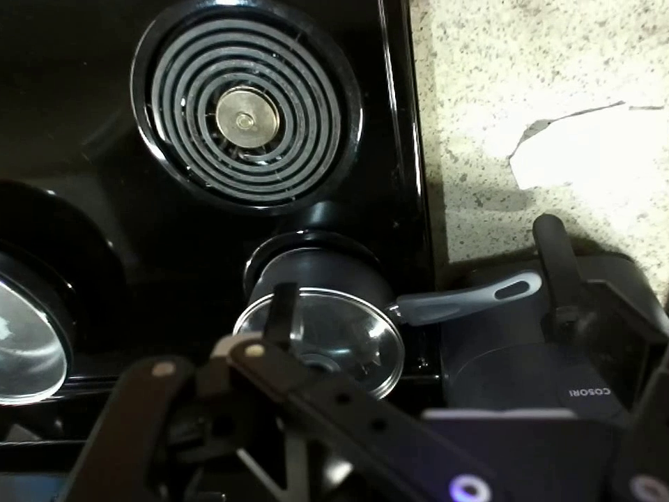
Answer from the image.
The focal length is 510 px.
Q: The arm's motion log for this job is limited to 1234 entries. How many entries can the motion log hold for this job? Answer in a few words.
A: 1234 entries
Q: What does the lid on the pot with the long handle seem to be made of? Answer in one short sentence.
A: It seems to be made of clear glass with a metal rim.
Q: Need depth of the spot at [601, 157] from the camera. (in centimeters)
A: 56.1 cm
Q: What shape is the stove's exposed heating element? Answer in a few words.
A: A round, flat spiral.
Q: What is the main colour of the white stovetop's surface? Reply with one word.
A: Black
